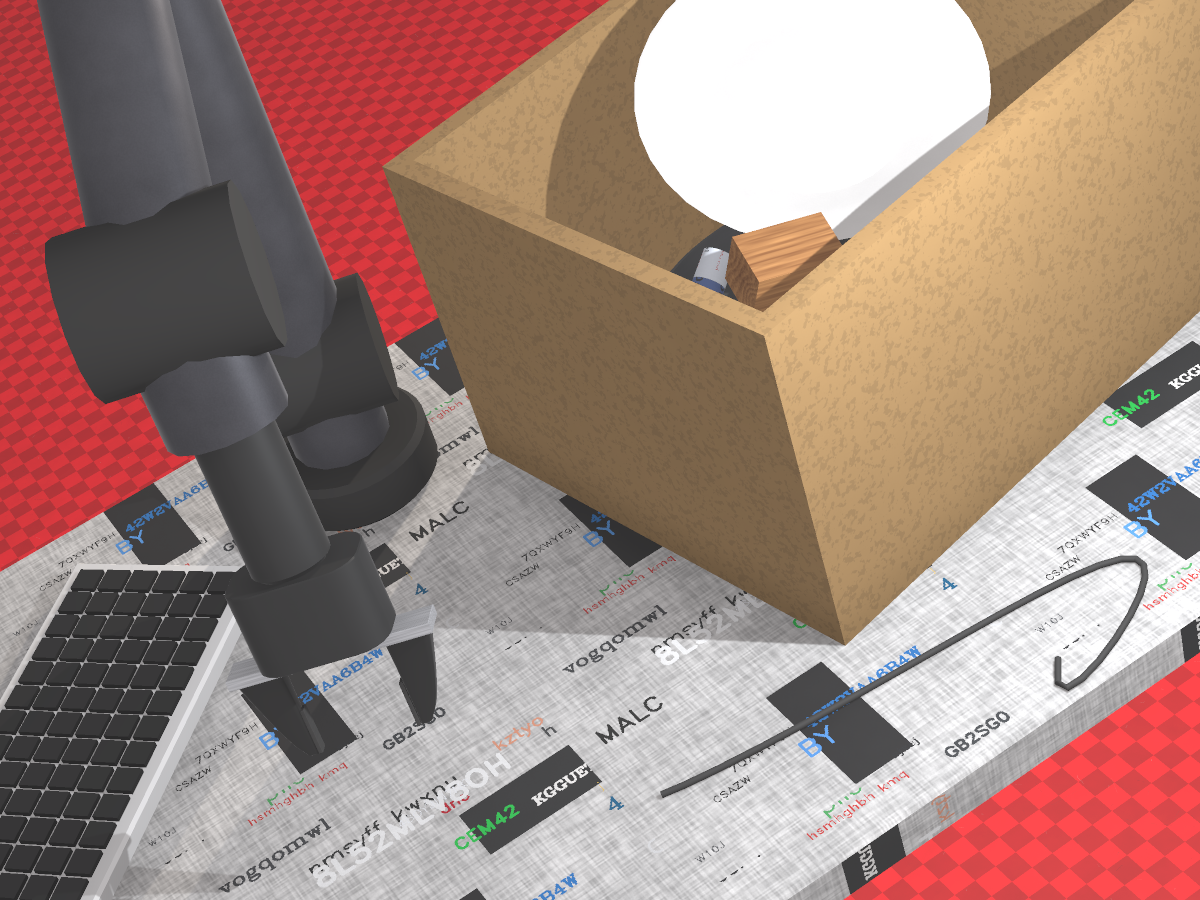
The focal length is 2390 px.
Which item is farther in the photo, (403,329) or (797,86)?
(403,329)

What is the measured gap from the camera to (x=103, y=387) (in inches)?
42.61

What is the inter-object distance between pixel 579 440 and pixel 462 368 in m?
0.102

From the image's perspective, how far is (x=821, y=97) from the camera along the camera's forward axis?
53.35 inches

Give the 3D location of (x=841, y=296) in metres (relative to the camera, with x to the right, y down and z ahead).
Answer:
(0.119, -0.076, 1.177)

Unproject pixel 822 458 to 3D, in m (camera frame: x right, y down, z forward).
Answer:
(0.113, 0.004, 1.214)

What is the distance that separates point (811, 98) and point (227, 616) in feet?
1.493

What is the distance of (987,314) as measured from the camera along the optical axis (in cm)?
126.9

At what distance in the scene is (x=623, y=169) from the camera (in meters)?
1.458

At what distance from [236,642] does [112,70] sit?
1.388 ft

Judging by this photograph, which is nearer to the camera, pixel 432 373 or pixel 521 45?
pixel 432 373

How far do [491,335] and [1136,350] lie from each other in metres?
0.374

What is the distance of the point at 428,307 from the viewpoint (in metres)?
3.198

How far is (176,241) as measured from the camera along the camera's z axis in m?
1.065

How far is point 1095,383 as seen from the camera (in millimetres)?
1367

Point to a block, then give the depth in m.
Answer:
(777, 258), 1.243 m

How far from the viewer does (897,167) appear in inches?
52.25
